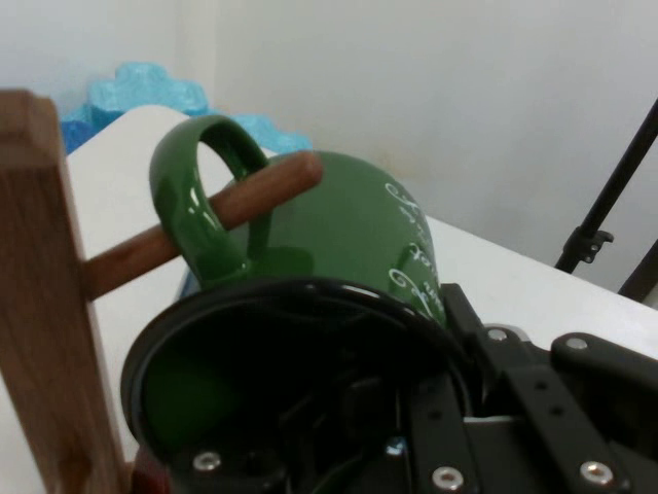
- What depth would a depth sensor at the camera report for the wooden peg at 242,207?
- Somewhere near 146 millimetres.
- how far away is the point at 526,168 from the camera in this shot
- Depth: 991 millimetres.
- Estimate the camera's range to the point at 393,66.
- 956 millimetres or so.
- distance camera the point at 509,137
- Somewhere near 966 millimetres.
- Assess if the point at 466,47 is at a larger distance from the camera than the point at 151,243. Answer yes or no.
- Yes
